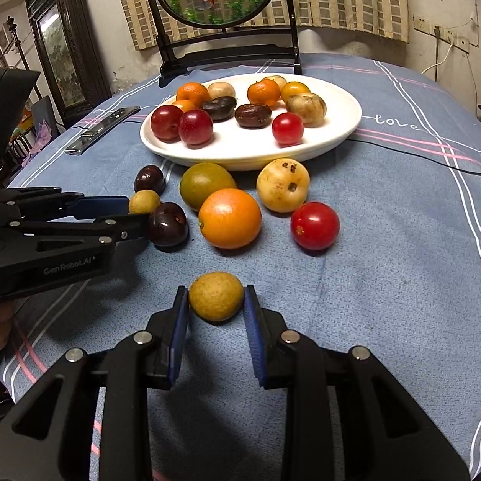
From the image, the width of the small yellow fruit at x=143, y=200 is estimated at 2.5 cm.
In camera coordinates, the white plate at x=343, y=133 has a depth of 15.8 cm.
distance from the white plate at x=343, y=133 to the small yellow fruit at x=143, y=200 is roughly 16.8 cm
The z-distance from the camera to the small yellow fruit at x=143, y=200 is 17.3 cm.
